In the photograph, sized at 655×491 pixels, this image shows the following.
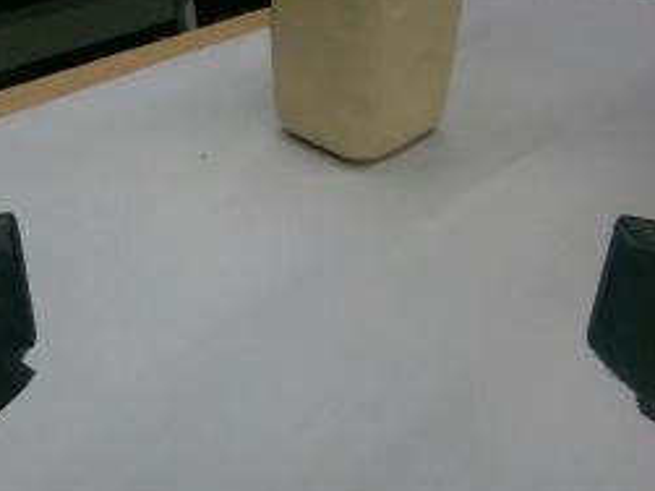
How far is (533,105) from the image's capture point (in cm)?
38.5

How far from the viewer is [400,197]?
0.300 metres

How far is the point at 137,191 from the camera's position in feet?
0.988

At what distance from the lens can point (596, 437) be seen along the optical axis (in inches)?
7.61

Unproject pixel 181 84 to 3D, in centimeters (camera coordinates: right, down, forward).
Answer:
(-10.9, -11.9, 41.3)

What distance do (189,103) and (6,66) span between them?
4.539 feet

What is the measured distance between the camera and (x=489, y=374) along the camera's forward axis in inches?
8.35

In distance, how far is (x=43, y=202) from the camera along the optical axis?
0.292 meters

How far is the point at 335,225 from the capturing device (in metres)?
0.280

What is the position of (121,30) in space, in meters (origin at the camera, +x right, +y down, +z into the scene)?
(-0.603, -0.629, 1.609)

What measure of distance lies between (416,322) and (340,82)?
0.132 m

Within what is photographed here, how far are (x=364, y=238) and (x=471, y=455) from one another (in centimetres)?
11.5

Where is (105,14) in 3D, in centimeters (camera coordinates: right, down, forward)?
(-62.9, -65.5, 155.8)

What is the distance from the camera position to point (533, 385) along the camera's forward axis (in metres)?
0.209

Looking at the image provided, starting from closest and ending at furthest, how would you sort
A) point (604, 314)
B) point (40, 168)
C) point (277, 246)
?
point (604, 314) → point (277, 246) → point (40, 168)

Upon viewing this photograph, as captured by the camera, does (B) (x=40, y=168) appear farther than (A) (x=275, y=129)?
No

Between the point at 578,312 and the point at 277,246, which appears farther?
the point at 277,246

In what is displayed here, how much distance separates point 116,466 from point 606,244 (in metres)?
0.231

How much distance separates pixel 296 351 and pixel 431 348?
0.170 feet

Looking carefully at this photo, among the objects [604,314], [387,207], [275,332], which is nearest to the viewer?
[604,314]

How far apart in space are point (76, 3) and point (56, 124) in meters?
1.372

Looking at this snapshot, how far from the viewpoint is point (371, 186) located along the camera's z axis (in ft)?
1.011

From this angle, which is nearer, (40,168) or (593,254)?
(593,254)
